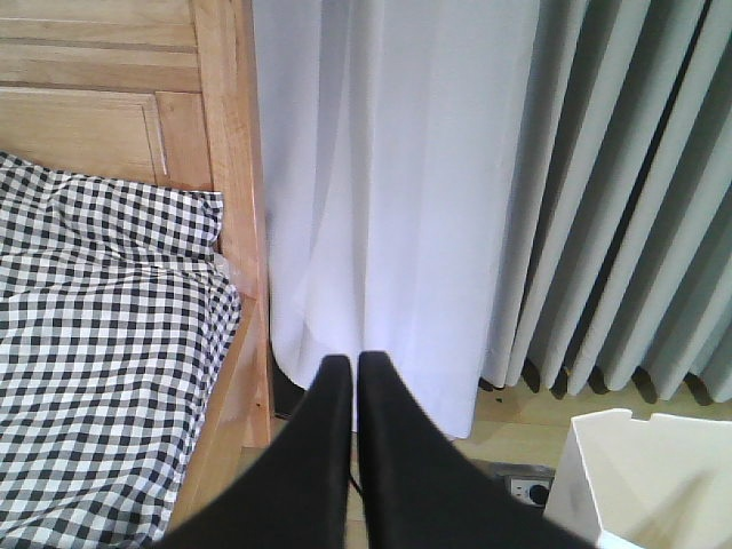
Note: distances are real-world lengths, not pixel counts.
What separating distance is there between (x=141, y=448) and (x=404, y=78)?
595 millimetres

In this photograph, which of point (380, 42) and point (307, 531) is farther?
point (380, 42)

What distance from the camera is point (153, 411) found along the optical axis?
2.008 ft

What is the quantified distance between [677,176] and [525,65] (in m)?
0.453

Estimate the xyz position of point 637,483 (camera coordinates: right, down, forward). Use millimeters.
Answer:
(381, 313, 768)

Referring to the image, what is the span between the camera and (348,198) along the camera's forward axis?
3.085ft

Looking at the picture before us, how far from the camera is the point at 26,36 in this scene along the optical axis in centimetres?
74.2

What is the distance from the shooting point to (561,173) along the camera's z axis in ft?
3.405

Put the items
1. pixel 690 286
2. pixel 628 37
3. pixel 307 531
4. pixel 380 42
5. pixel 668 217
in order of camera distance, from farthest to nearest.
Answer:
pixel 690 286, pixel 668 217, pixel 628 37, pixel 380 42, pixel 307 531

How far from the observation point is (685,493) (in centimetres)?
76.7

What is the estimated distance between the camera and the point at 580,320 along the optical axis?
1.244 m

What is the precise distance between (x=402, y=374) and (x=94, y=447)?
0.631 meters

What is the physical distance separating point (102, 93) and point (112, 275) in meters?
0.254

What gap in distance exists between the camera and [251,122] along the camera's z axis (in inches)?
31.45

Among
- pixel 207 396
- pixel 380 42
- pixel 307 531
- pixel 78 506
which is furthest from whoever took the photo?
pixel 380 42

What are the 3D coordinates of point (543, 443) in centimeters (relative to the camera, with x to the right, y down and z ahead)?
(41.4, 42.0, 124.4)

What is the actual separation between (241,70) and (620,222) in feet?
2.519

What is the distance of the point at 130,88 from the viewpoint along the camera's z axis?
77.7cm

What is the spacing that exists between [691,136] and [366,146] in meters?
0.621

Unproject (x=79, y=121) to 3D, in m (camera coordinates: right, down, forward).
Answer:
(-0.389, -0.183, 0.810)

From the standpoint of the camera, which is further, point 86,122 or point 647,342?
point 647,342

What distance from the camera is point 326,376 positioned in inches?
4.09

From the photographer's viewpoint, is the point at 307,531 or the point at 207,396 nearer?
the point at 307,531
